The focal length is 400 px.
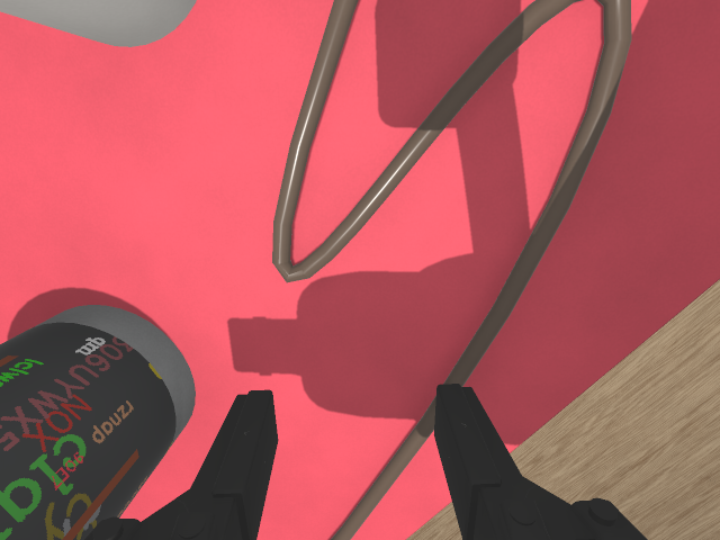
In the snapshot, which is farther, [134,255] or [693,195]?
[134,255]

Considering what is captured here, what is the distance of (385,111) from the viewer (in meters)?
0.118

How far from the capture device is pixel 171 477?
0.573 feet

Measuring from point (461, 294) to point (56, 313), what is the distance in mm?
152

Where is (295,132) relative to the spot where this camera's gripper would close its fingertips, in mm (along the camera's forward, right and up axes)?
(3, -18, 82)

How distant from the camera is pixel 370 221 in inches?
5.09

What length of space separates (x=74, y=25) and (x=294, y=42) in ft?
0.176

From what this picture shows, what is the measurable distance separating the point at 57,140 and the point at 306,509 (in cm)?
17.1

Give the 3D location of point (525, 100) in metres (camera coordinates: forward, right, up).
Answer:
(0.114, 0.048, 0.049)

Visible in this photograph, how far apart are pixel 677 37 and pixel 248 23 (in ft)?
0.386

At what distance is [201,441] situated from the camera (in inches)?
6.54

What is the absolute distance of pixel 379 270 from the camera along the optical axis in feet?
0.441

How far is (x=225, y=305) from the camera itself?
14.4 cm

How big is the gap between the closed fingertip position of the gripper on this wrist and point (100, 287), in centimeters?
10.6

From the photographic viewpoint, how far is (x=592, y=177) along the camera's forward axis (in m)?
0.119

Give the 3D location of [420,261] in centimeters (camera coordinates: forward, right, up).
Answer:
(13.2, 2.0, 0.3)

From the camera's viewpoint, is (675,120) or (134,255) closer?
(675,120)

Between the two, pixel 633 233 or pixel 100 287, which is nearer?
pixel 633 233

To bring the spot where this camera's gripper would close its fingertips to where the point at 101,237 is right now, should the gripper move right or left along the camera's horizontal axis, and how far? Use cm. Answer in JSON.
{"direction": "left", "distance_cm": 9.0}

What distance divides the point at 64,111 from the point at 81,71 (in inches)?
0.57

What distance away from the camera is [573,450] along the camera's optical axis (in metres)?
1.030

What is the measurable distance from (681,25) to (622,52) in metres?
0.019

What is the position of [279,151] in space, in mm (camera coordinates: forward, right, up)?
(125, -25, 37)

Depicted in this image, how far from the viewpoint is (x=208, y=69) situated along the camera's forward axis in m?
0.119
